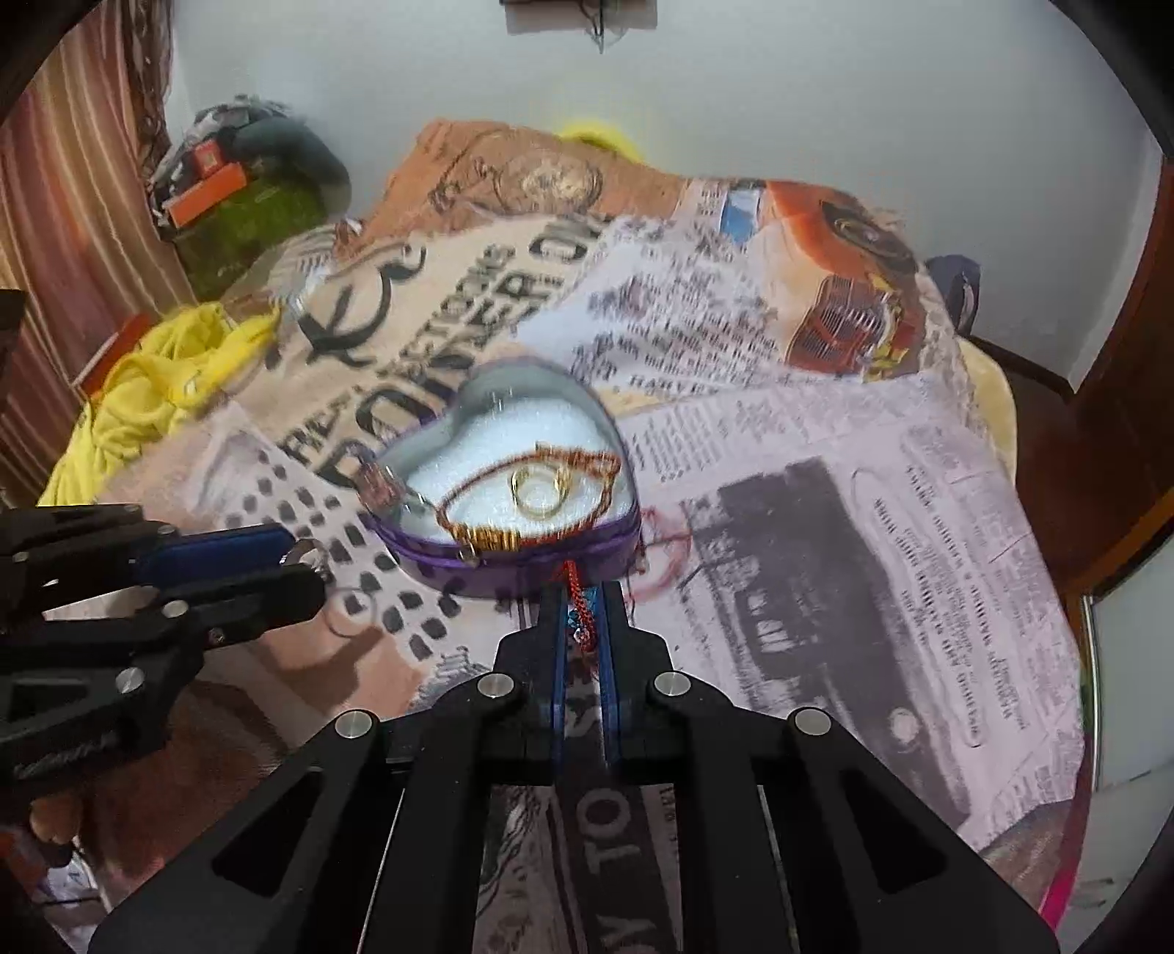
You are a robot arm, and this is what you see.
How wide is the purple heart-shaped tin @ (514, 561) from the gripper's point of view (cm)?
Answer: ~9.3 cm
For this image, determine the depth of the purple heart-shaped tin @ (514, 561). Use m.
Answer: ~0.136 m
